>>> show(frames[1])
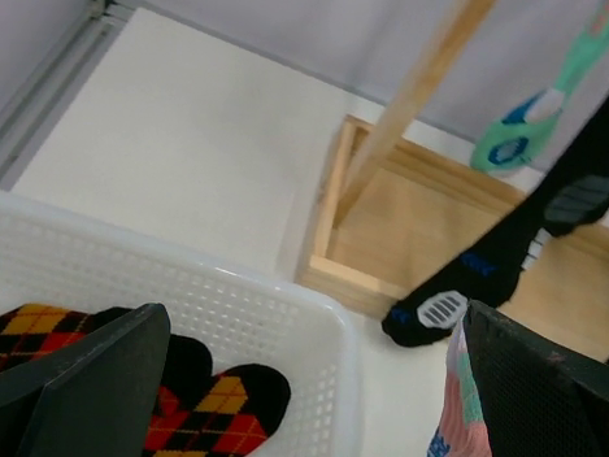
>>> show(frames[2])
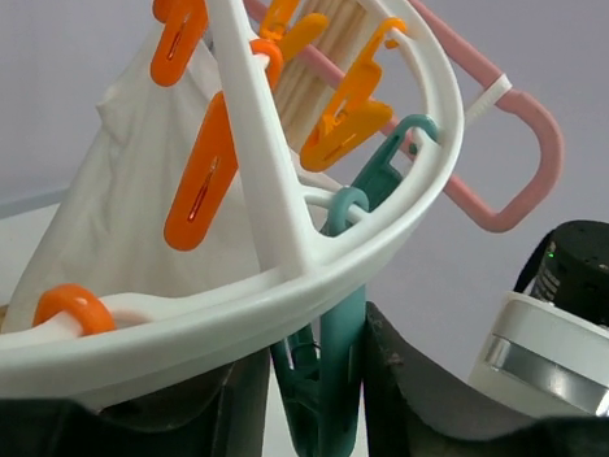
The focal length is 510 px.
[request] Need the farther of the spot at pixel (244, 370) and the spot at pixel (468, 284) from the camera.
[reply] the spot at pixel (468, 284)
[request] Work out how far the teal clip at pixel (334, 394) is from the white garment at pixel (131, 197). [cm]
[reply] 34.7 cm
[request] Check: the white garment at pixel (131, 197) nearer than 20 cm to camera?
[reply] nope
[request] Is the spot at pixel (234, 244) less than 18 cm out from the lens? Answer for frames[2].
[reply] nope
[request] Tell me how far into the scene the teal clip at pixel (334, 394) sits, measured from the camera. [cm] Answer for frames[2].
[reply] 12.5 cm
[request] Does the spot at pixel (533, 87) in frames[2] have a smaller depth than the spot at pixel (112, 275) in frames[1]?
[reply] nope
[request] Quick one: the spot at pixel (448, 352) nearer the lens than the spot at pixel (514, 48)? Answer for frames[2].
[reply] nope
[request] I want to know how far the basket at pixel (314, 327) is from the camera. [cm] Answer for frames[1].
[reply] 41.9 cm
